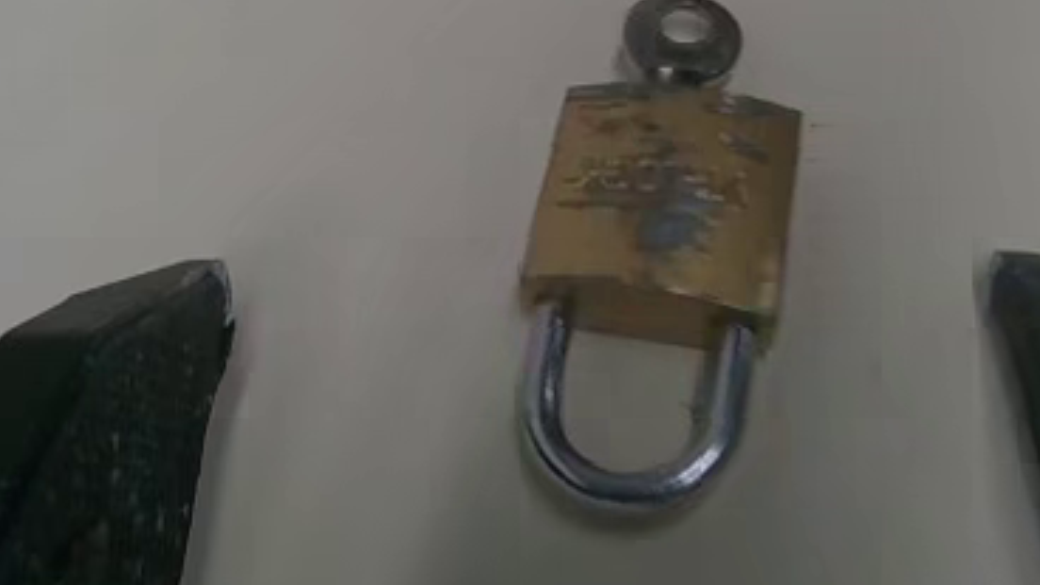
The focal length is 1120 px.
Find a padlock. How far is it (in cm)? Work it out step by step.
Position in the image: (662, 221)
Edges: (532, 225), (780, 279)
Apparent size = √((780 - 532)² + (279 - 225)²) = 254 px
Actual size ≈ 2.3 cm
Distance from the camera = focal length × actual size / apparent size = 1120 × 2.3 / 254 = 10.1 cm
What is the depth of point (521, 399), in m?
0.10
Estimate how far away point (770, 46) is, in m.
0.12
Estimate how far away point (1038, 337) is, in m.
0.09
